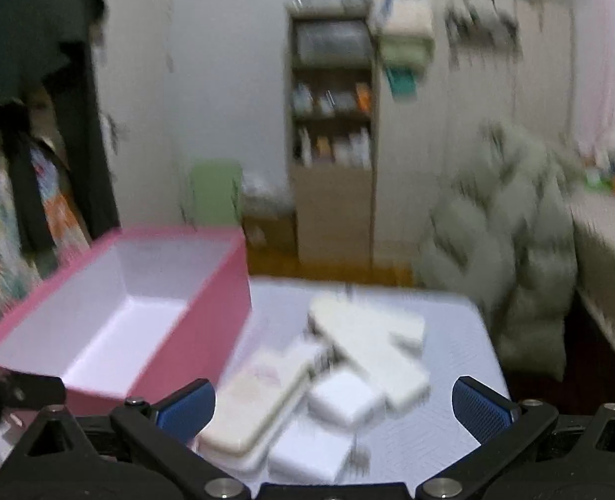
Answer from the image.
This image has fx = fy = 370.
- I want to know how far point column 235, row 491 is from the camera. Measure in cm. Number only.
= 5.2
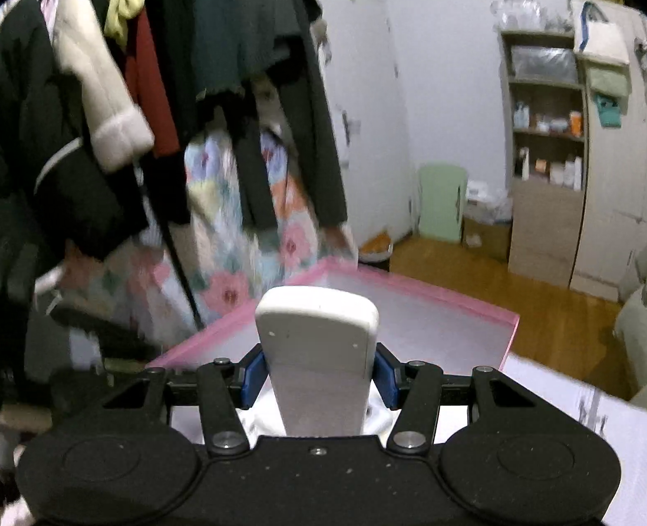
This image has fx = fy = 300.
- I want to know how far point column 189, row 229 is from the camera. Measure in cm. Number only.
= 76.1
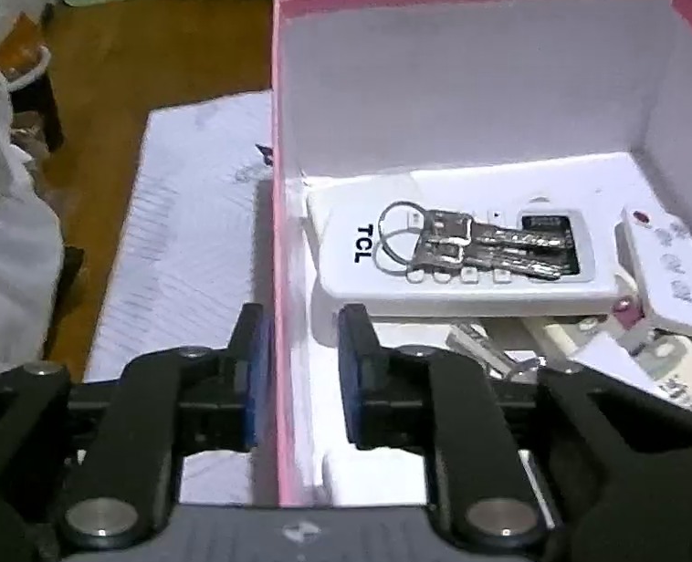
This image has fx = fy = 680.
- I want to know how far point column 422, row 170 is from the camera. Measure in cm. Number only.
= 35.3
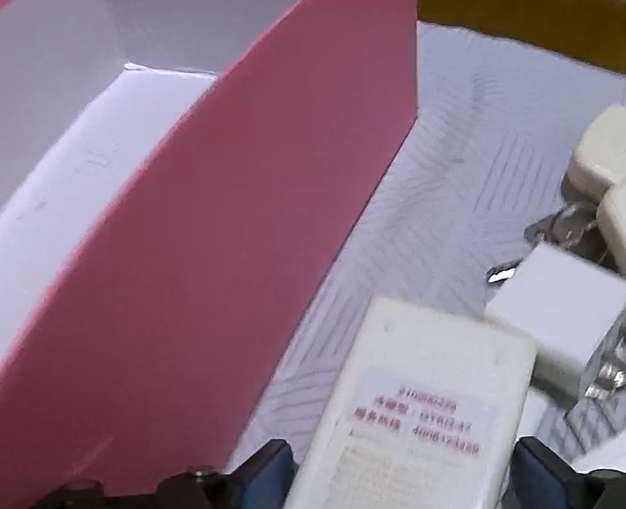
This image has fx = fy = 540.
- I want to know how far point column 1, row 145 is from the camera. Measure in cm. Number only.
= 25.7
